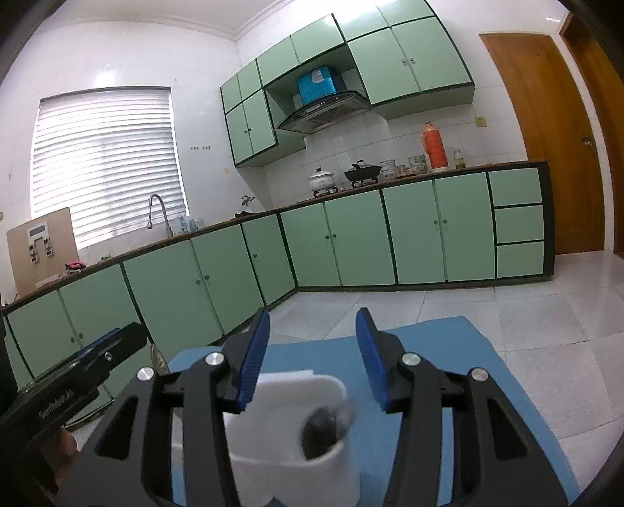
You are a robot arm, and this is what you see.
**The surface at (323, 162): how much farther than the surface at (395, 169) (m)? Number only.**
0.71

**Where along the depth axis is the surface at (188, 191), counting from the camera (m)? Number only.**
1.89

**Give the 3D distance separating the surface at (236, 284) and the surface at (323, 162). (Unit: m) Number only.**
1.42

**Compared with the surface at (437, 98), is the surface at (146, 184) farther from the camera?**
Yes

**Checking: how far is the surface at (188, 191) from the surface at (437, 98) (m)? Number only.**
2.17

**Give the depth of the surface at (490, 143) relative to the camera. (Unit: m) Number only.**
1.36

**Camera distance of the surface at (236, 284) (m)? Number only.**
1.63

